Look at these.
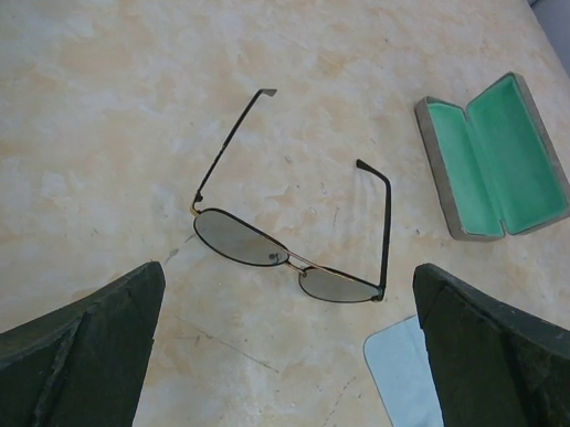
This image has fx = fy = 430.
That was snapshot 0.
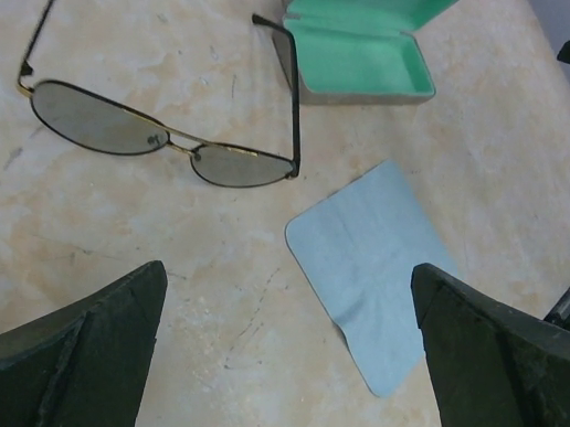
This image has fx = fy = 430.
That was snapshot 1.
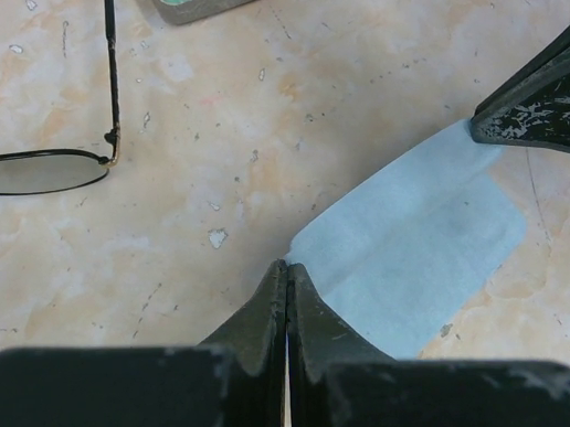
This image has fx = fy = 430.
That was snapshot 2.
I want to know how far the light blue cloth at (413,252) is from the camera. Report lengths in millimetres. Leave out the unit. 208
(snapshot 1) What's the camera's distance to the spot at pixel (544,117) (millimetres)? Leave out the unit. 560
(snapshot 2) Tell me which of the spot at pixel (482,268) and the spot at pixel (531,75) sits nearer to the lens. spot at pixel (531,75)
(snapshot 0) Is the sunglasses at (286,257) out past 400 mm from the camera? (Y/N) N
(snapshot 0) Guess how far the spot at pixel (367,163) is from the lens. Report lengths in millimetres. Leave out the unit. 397
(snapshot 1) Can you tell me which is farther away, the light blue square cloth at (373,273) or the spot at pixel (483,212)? spot at pixel (483,212)
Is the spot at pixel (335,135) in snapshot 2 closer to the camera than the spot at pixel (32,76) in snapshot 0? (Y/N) Y
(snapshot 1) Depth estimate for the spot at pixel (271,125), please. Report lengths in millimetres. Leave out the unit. 299
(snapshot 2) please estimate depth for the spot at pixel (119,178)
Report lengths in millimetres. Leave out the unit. 197
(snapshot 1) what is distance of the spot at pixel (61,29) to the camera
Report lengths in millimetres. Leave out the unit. 236
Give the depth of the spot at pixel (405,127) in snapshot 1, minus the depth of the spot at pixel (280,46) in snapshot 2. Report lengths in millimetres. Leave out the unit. 163
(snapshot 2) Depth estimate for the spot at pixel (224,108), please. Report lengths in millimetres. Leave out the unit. 210
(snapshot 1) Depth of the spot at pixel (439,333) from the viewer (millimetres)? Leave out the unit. 122
